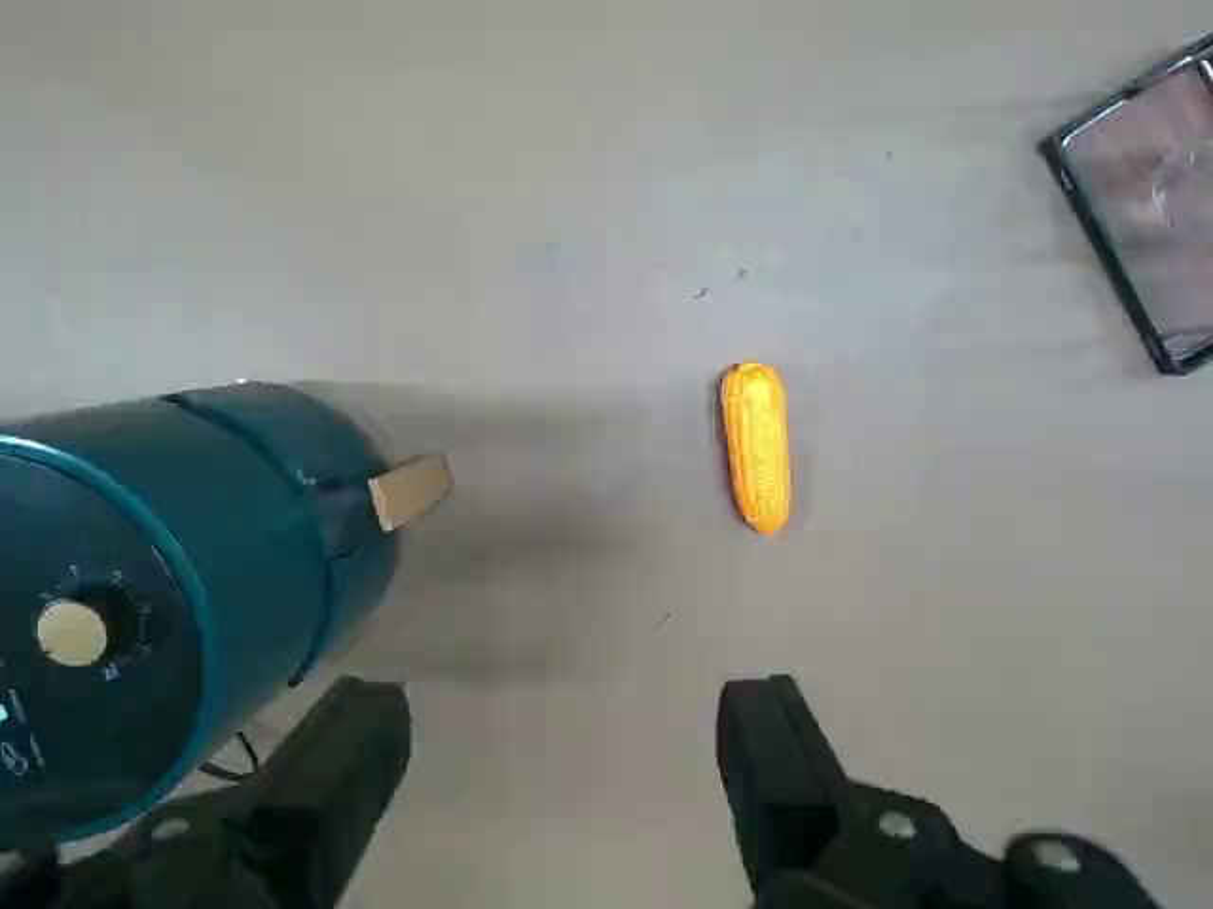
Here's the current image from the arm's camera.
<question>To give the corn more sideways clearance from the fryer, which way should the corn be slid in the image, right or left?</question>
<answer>right</answer>
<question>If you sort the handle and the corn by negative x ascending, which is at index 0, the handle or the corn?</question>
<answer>the corn</answer>
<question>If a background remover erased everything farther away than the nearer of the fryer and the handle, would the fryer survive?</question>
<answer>yes</answer>
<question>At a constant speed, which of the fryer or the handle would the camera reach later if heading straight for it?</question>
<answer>the handle</answer>
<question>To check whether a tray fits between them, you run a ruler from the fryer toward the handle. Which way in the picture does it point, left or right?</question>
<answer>right</answer>
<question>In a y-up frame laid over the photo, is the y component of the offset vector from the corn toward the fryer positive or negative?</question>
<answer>negative</answer>
